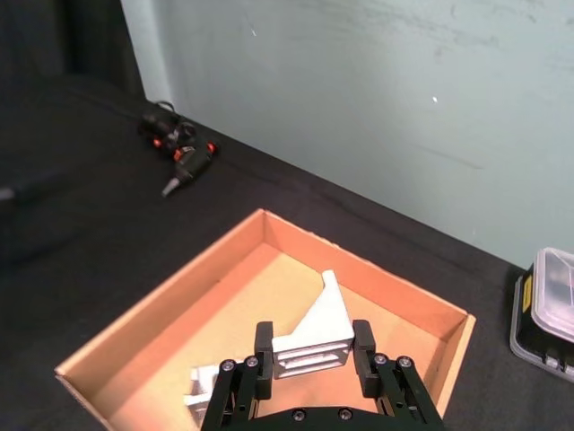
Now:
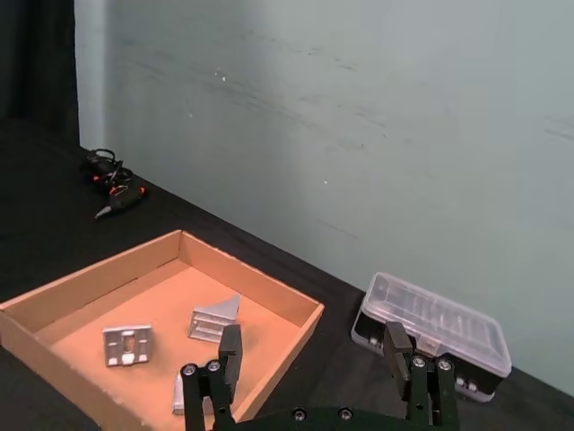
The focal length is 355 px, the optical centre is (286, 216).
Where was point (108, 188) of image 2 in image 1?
[172, 152]
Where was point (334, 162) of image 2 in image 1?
[449, 69]
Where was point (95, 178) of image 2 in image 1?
[156, 142]
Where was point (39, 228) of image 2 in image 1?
[105, 219]
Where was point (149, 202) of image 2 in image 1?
[220, 161]
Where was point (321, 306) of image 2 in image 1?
[472, 319]
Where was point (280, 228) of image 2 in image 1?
[375, 161]
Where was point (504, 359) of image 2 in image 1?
out of view
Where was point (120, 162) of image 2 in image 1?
[180, 118]
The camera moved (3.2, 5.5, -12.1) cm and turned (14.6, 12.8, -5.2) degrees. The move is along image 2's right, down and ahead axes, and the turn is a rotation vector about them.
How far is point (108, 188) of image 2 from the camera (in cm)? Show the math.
In image 1: (172, 152)
Lens distortion: small
Without the rotation = (172, 152) rotated by (-14.6, -12.8, 5.2) degrees = (82, 227)
Parallax in y = 227 − 188 = 39 px
Pixels from centre = 227 − 216 = 11 px
Depth = (focal length × move down − pixels from centre × move ahead) ÷ parallax = (355 × 5.5 − 11 × (-12.1)) ÷ 39 = (1952.5 − (-133.1)) ÷ 39 = 2085.6 ÷ 39 = 53.5 cm
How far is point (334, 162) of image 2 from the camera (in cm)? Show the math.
In image 1: (449, 69)
Lens distortion: small
Without the rotation = (449, 69) rotated by (-14.6, -12.8, 5.2) degrees = (361, 183)
Parallax in x = 361 − 334 = 27 px
Pixels from centre = 361 − 286 = 75 px
Depth = (focal length × move right − pixels from centre × move ahead) ÷ parallax = (355 × 3.2 − 75 × (-12.1)) ÷ 27 = (1136 − (-907.5)) ÷ 27 = 2043.5 ÷ 27 = 75.7 cm
